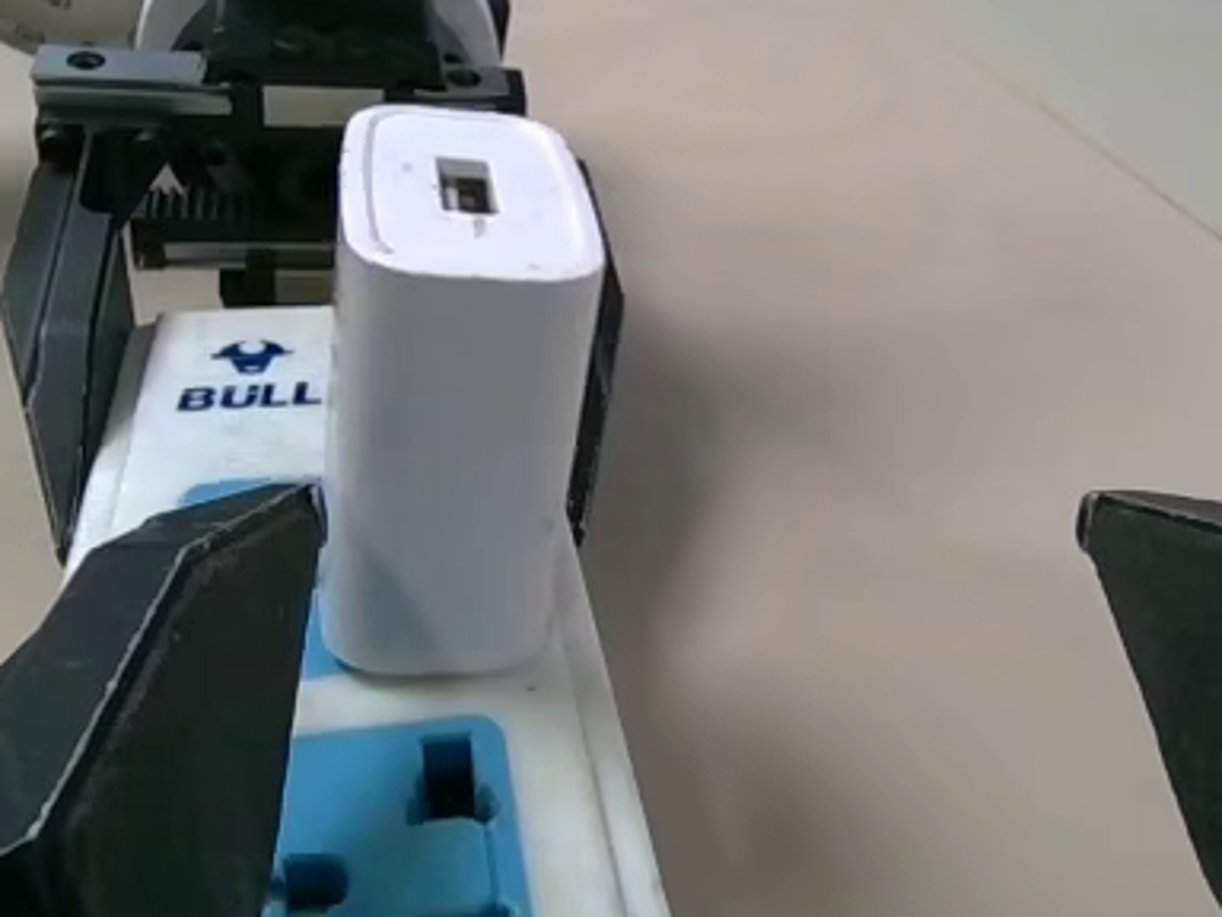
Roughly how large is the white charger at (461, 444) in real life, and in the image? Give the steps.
Actual span ≈ 5.9 cm
Edges: (452, 673), (476, 113)
Apparent span = √((476 − 452)² + (673 − 113)²) = 561 px
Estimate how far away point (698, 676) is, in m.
0.183
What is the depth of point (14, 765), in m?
0.060
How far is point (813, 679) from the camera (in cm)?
18.4
